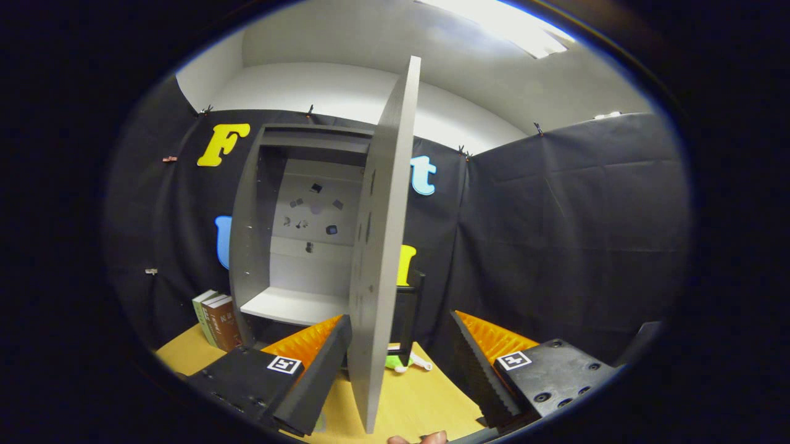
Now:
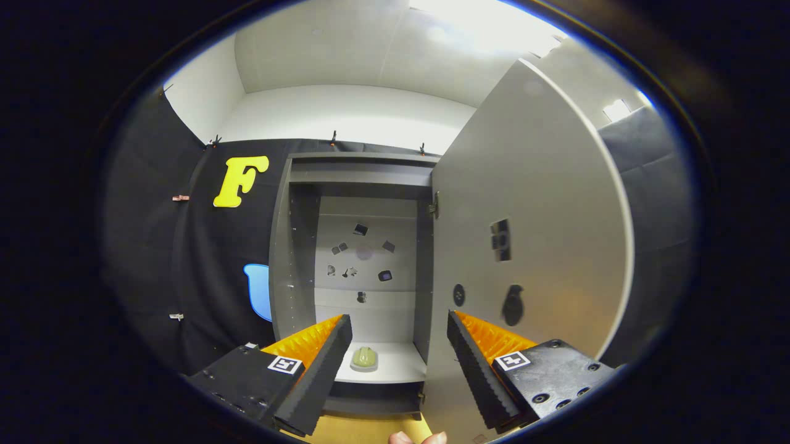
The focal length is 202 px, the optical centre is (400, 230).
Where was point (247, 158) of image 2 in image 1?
[232, 125]
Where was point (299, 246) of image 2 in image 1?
[262, 199]
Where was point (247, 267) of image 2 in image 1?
[218, 219]
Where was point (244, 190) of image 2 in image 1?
[225, 152]
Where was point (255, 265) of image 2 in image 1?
[225, 217]
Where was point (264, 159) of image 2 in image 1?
[246, 126]
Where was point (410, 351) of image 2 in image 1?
[344, 303]
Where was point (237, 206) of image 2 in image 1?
[217, 166]
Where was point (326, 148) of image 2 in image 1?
[301, 120]
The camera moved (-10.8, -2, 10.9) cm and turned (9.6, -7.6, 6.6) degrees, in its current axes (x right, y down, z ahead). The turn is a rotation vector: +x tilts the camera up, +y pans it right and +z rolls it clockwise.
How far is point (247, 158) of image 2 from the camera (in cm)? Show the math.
Same point in image 1: (232, 125)
Lens distortion: too large to triangulate
Depth: about 75.6 cm
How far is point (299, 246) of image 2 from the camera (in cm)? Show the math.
Same point in image 1: (262, 199)
Lens distortion: too large to triangulate
Depth: about 50.3 cm
